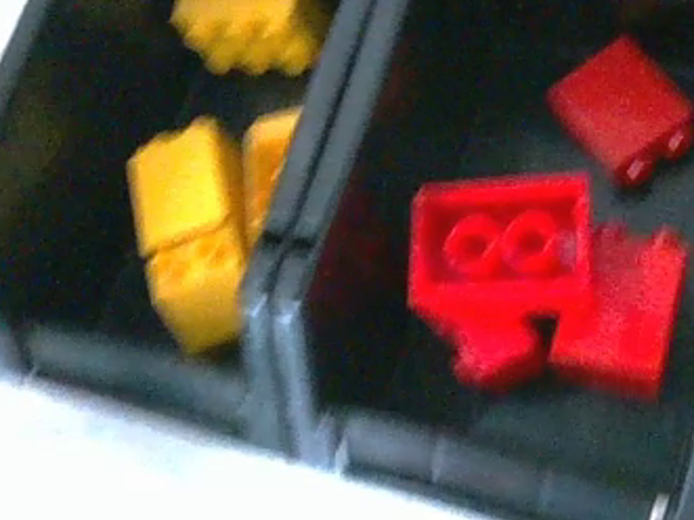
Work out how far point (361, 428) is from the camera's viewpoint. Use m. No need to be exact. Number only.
0.23
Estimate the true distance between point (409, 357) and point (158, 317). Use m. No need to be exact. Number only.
0.10
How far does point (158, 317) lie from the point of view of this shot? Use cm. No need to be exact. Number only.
32
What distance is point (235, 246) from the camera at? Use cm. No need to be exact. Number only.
29
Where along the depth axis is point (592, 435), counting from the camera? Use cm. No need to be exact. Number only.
25
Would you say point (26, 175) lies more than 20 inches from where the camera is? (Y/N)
N
